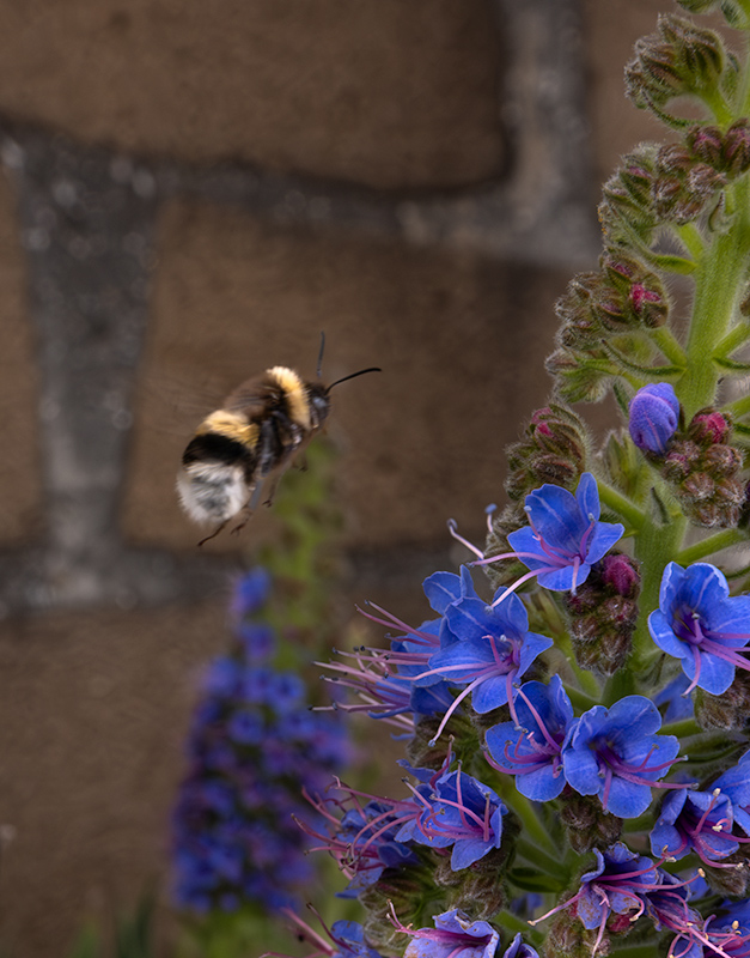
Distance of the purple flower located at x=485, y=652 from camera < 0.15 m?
no
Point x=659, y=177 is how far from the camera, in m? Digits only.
0.192
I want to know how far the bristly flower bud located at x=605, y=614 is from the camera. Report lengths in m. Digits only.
0.187
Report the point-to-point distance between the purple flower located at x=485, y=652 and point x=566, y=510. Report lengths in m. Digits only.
0.020
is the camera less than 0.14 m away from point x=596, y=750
no
